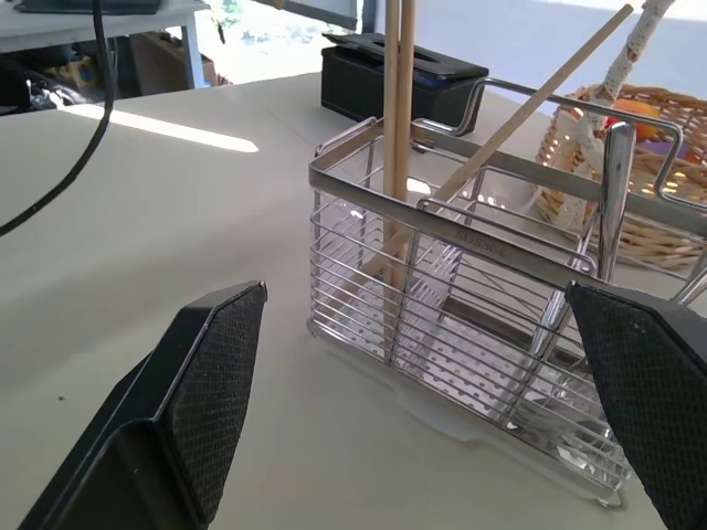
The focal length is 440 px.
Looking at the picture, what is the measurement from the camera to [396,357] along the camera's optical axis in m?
0.287

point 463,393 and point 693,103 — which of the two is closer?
point 463,393

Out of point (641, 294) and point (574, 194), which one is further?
point (574, 194)

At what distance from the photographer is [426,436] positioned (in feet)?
0.862

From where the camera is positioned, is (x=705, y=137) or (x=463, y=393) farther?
(x=705, y=137)

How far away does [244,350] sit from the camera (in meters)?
0.089

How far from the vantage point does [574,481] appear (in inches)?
9.70

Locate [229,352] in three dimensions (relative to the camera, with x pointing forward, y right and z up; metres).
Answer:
(0.079, -0.022, -0.016)

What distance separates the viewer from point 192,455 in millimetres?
63

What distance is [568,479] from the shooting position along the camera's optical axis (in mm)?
247

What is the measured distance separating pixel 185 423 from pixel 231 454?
20 mm

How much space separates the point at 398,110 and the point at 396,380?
0.171 metres

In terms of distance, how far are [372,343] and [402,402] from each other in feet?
0.137

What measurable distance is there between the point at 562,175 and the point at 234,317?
19.9 centimetres

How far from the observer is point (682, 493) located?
66 mm

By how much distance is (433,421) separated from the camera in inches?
10.64

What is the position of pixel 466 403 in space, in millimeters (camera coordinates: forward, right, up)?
(276, 75, -88)

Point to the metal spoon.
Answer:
(612, 181)
